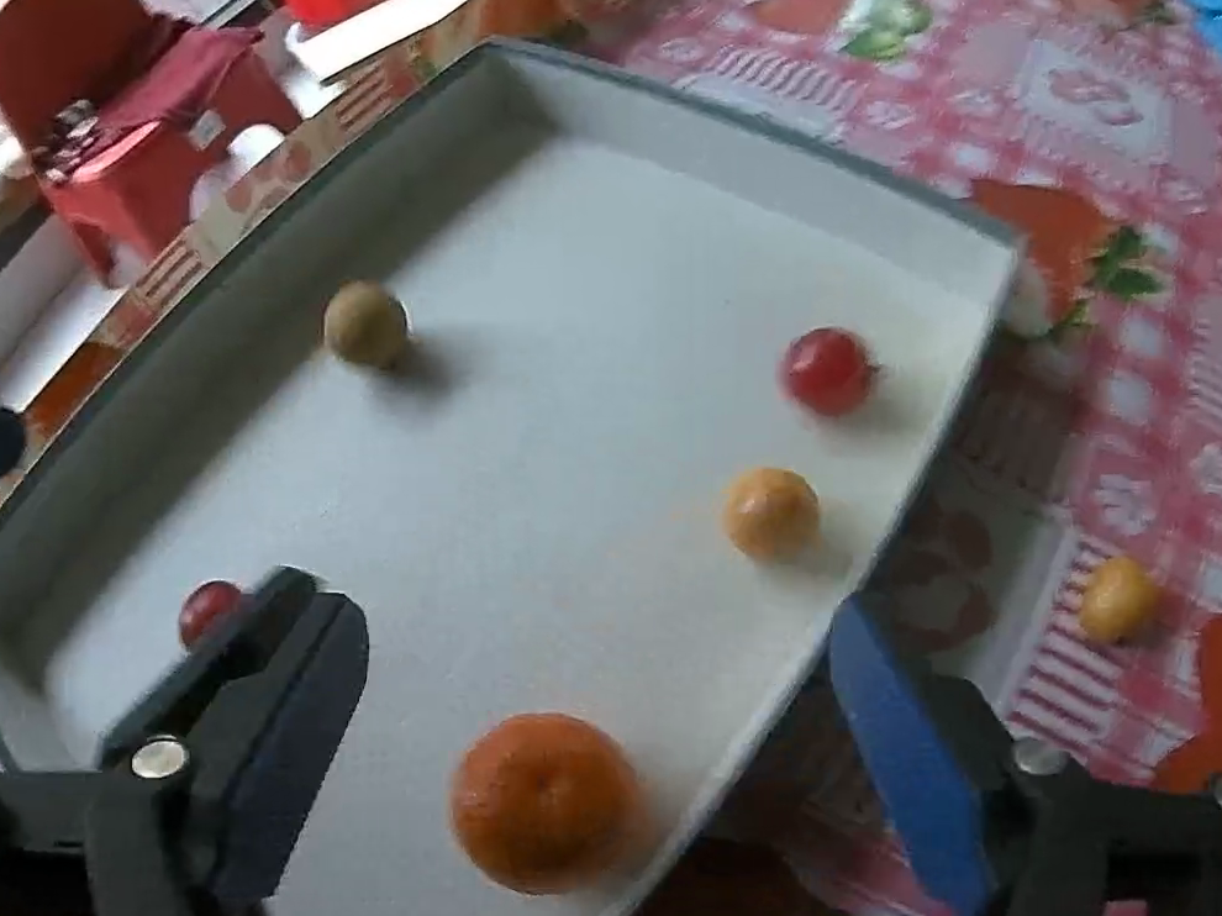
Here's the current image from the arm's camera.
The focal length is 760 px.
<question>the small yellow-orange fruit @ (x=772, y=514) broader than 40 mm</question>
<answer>Nope.</answer>
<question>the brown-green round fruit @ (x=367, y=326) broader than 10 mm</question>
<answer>Yep.</answer>
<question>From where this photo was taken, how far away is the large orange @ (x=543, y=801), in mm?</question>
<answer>Its depth is about 116 mm.</answer>
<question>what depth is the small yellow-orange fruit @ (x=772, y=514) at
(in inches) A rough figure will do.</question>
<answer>I'd say 6 in.</answer>
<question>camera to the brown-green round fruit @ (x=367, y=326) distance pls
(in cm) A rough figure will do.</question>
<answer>It's about 19 cm away.</answer>
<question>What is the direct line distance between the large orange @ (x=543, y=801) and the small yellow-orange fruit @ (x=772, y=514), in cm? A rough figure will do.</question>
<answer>approx 7 cm</answer>
